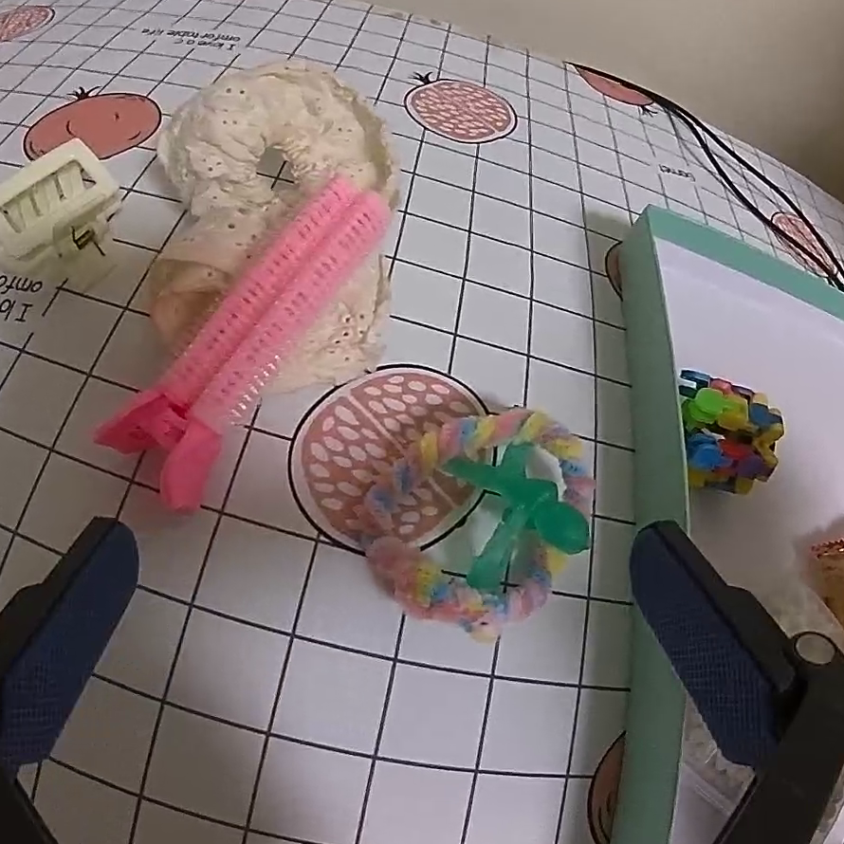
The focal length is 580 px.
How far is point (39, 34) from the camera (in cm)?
29.6
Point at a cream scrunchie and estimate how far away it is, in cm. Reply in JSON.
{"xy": [290, 110], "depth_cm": 20.1}
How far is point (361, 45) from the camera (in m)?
0.335
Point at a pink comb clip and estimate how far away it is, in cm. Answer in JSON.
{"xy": [206, 393], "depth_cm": 15.0}
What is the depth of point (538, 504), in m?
0.162
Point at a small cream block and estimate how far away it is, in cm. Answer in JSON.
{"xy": [48, 217], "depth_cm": 17.9}
